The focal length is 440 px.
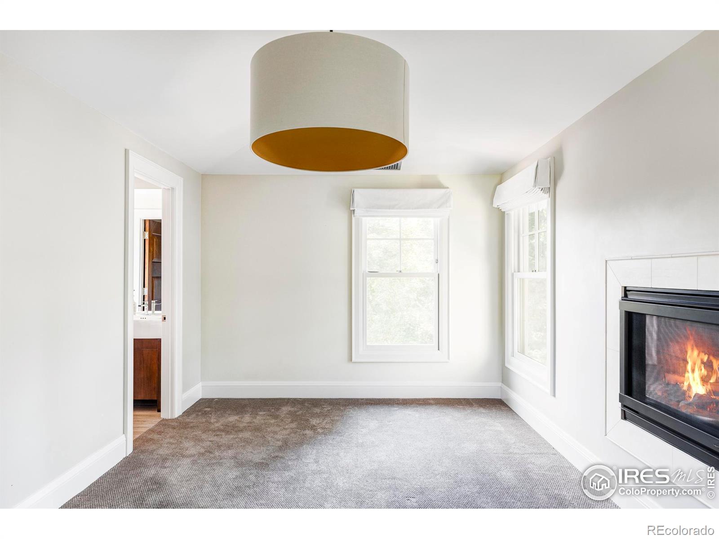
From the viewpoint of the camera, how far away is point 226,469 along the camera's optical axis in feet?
9.34

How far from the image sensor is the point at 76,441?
99.7 inches

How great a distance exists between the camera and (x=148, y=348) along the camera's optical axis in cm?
414

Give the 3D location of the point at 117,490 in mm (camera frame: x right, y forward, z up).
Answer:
(-1419, 2555, -1295)

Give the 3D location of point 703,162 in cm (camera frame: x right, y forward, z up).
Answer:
(147, 186, 46)

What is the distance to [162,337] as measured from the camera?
388 cm

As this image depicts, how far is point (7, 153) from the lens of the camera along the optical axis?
6.70 ft

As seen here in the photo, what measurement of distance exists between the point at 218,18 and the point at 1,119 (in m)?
1.24

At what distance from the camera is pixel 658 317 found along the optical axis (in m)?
2.20

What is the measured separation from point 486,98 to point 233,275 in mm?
2971

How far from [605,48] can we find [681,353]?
150 cm

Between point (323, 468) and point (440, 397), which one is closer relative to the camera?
point (323, 468)

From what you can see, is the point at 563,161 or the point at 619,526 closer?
the point at 619,526

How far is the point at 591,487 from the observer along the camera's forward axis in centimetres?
258

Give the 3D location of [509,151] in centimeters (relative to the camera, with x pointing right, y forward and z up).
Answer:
(130, 378, 102)

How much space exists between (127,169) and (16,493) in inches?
80.0

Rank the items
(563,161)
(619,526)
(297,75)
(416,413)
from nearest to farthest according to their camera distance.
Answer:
(297,75), (619,526), (563,161), (416,413)

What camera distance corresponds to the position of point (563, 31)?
6.57ft

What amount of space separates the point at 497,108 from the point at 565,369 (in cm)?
187

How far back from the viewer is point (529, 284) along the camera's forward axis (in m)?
3.98

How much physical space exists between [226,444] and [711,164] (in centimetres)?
336

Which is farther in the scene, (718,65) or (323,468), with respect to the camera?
(323,468)

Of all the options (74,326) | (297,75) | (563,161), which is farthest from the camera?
(563,161)
